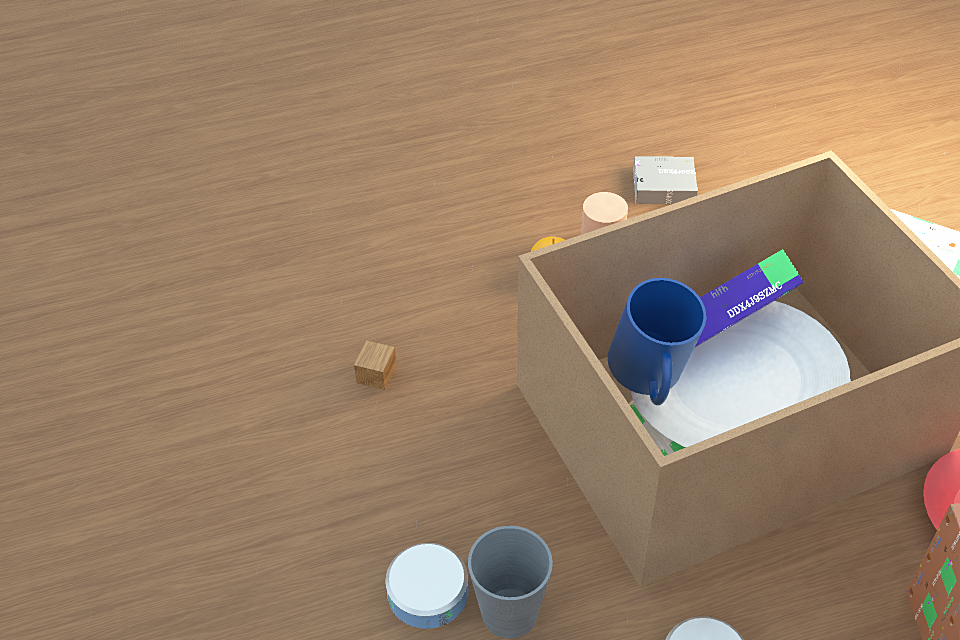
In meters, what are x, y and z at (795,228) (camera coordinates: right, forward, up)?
(0.380, 1.452, 0.110)

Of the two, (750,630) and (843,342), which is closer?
(750,630)

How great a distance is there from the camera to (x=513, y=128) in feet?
5.803

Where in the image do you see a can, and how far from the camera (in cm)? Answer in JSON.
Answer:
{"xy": [427, 585], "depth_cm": 123.2}

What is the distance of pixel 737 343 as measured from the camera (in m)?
1.384

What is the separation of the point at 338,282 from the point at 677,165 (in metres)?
0.497

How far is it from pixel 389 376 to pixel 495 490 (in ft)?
0.670

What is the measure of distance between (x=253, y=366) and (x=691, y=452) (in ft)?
1.965

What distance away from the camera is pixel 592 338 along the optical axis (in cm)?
143.2

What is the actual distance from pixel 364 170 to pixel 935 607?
3.109 feet

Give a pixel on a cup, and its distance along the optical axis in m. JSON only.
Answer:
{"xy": [510, 574], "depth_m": 1.246}

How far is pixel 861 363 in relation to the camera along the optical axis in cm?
145.9

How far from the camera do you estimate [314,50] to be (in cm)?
190.4

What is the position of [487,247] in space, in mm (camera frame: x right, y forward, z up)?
(10, 1605, 97)

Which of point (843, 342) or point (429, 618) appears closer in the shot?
point (429, 618)

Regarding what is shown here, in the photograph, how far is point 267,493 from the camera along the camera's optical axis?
1351mm

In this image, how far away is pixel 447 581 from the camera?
1.235 m

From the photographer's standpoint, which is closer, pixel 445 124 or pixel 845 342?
pixel 845 342

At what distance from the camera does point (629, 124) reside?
1770 mm
